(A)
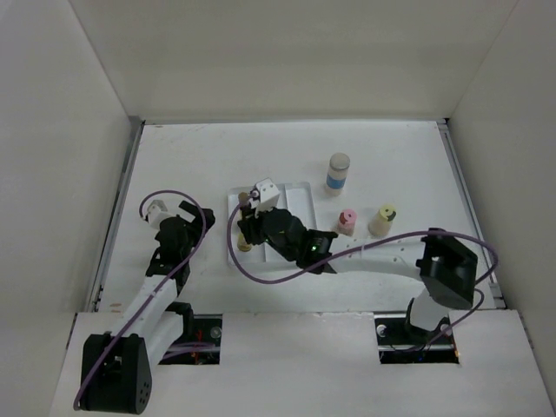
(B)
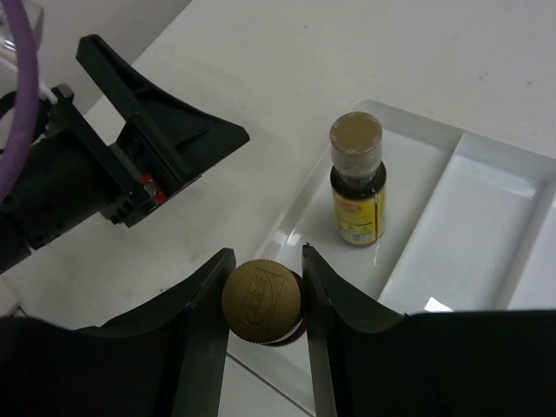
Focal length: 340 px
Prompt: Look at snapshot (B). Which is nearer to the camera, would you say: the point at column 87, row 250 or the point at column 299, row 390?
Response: the point at column 299, row 390

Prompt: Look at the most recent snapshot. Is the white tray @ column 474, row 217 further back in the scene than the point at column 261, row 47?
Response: no

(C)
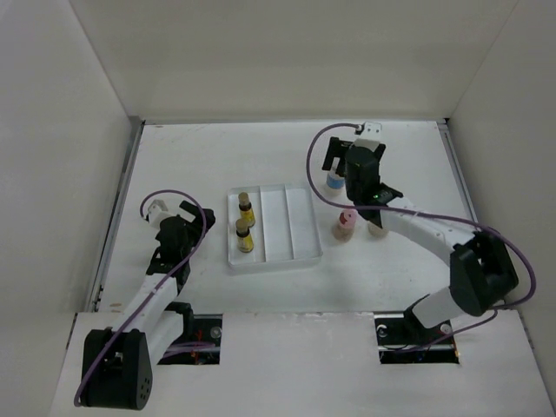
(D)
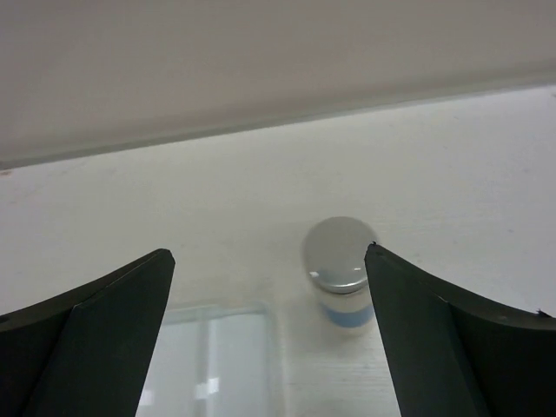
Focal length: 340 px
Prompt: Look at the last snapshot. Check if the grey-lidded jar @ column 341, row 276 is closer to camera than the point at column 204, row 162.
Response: yes

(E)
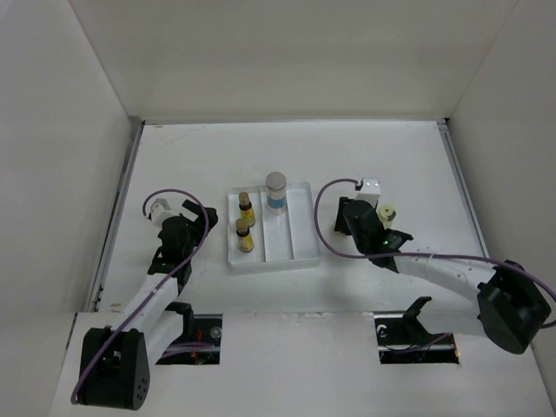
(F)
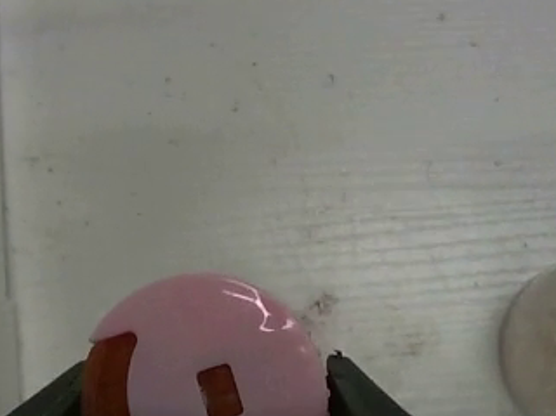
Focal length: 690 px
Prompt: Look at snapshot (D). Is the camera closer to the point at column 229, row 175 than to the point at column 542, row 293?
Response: no

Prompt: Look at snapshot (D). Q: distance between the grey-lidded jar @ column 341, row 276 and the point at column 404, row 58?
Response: 0.366 m

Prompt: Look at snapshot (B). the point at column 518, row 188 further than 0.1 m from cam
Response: yes

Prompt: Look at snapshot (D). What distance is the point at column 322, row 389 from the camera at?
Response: 0.333 m

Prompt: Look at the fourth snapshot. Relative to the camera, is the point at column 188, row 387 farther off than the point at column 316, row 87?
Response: no

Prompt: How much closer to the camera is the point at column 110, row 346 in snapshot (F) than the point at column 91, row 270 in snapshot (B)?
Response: 0.254 m

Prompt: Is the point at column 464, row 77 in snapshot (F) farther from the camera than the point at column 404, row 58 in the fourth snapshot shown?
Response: no

